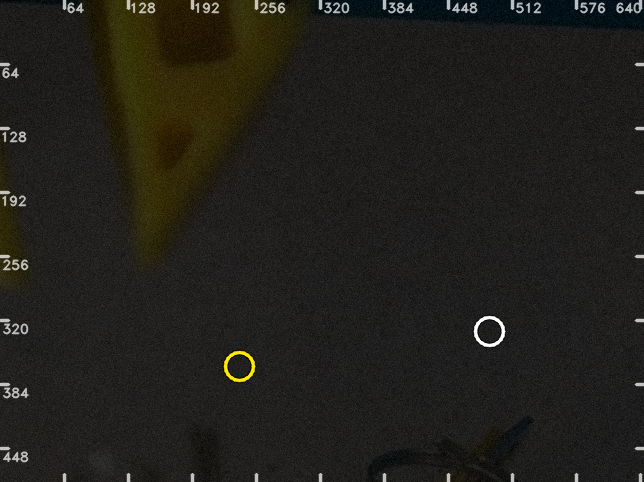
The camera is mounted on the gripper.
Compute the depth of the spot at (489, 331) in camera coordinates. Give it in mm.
442 millimeters
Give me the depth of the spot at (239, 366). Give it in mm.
397 millimeters
